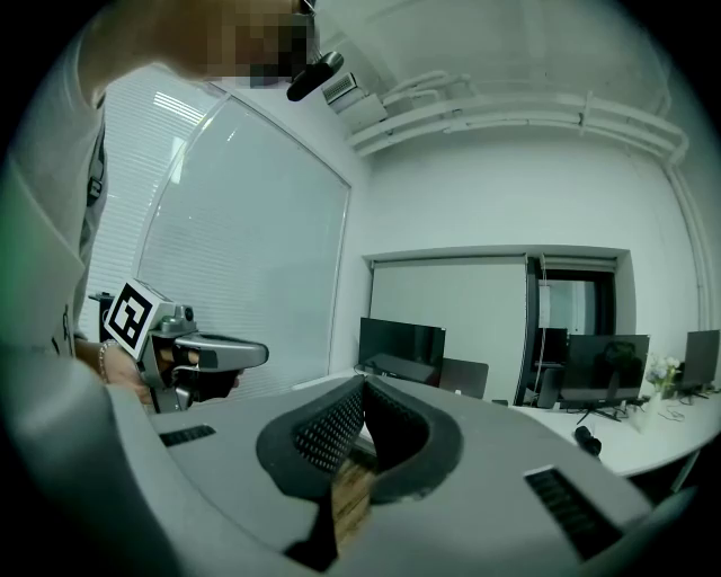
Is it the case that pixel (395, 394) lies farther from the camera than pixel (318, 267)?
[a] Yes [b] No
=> b
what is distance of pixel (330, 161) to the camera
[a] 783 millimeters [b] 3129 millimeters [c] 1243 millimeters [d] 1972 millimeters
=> c
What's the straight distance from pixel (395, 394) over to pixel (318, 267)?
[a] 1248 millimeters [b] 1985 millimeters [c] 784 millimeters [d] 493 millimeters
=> a
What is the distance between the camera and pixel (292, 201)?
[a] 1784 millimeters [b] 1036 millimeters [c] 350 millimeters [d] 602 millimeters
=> b
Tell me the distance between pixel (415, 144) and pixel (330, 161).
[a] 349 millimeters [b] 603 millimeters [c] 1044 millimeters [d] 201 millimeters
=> c
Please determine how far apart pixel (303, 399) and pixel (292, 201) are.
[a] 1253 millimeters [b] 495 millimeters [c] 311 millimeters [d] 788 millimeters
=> a
